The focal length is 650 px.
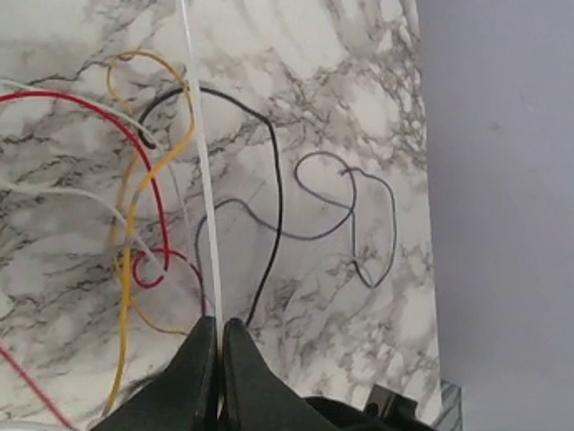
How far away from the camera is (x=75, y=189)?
0.293 meters

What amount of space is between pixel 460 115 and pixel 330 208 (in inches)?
13.15

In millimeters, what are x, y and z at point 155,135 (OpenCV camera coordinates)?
(-70, -42, 341)

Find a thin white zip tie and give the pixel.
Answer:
[206, 184]

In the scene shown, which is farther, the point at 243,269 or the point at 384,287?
the point at 384,287

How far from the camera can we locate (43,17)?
28.1 cm

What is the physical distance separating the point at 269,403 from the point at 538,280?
29.07 inches

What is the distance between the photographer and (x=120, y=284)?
31.5 cm

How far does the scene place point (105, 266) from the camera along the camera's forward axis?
30.6 cm

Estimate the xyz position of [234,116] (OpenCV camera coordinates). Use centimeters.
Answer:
(-3.3, -6.1, 40.8)

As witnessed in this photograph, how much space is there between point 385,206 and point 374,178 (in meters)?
0.037

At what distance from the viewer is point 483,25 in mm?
764

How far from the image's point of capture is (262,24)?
0.441m

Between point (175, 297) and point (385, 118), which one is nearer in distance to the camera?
point (175, 297)

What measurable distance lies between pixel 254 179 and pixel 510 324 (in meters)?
0.489

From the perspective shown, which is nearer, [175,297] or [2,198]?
[2,198]

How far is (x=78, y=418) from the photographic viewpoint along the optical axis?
11.33 inches

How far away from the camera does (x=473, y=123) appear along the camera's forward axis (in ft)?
2.565
